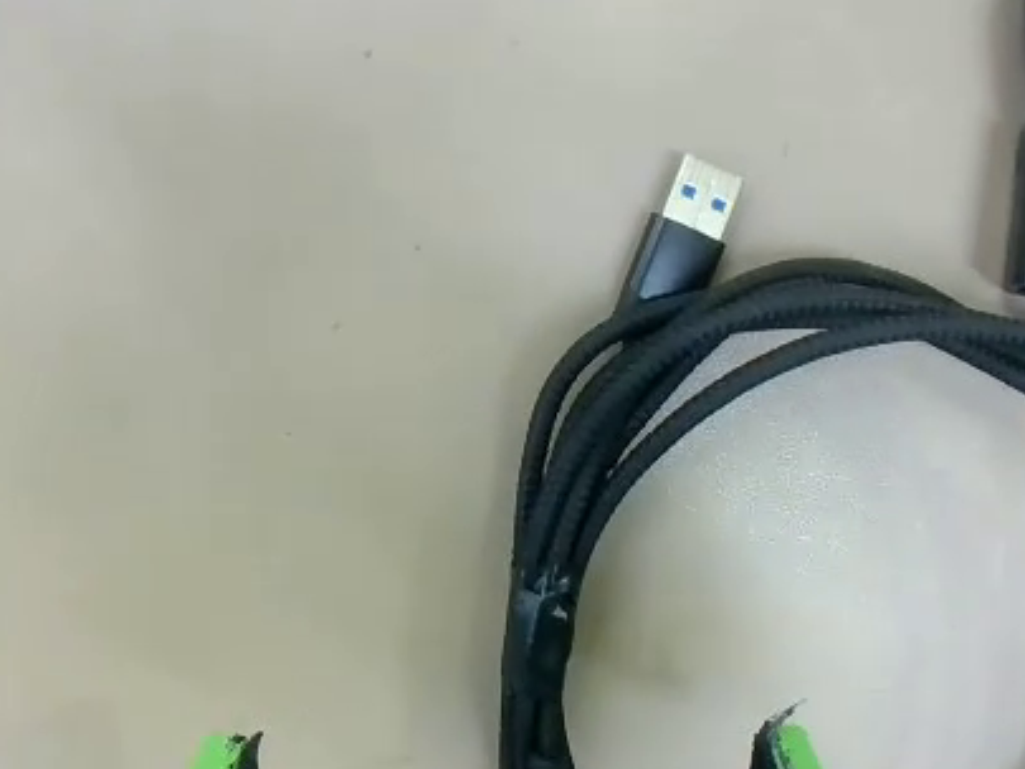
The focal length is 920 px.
<question>width of the USB plug at (682, 244)?</question>
<answer>1.4 cm.</answer>
